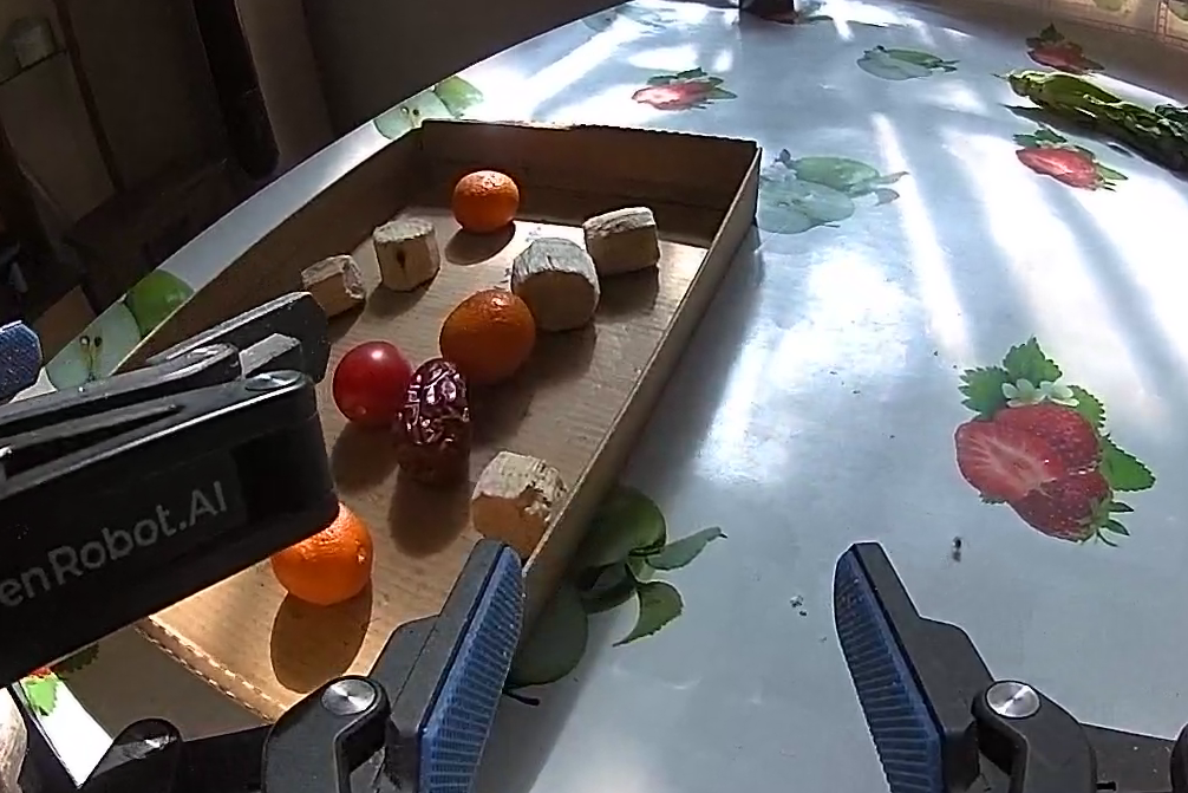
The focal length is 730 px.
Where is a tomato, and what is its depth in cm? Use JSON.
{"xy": [373, 375], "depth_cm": 23.5}
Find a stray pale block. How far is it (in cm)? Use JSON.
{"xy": [405, 247], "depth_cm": 30.5}
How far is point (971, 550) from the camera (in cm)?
20.0
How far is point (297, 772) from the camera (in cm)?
6.1
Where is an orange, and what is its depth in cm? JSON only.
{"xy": [484, 337], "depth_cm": 24.5}
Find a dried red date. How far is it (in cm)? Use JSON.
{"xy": [432, 423], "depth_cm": 21.5}
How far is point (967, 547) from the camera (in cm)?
20.1
